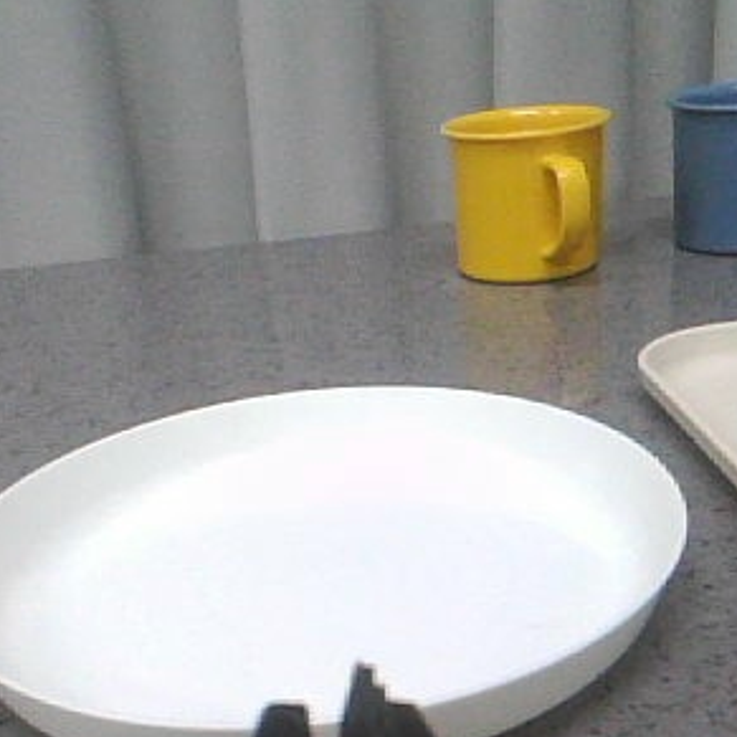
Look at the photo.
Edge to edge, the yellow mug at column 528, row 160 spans 3 inches.
